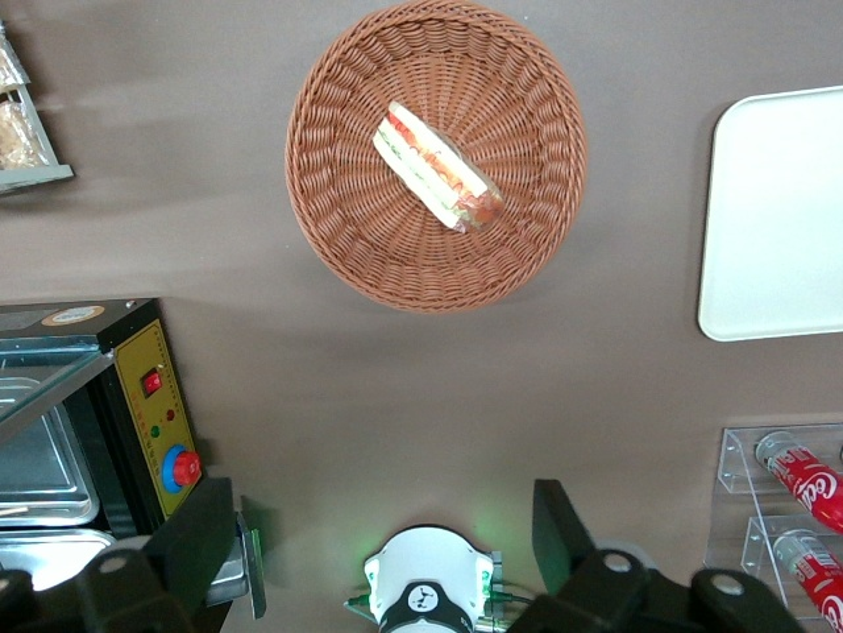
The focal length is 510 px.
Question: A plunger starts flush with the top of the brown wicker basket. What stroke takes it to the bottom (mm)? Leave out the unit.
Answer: 46

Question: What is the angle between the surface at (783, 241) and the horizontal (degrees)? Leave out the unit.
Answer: 1

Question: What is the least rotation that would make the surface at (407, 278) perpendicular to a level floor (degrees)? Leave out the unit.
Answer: 39

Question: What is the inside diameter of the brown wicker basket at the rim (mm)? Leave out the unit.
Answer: 274

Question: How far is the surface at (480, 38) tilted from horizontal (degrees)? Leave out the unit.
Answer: 68

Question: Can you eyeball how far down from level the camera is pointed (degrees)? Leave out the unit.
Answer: 69

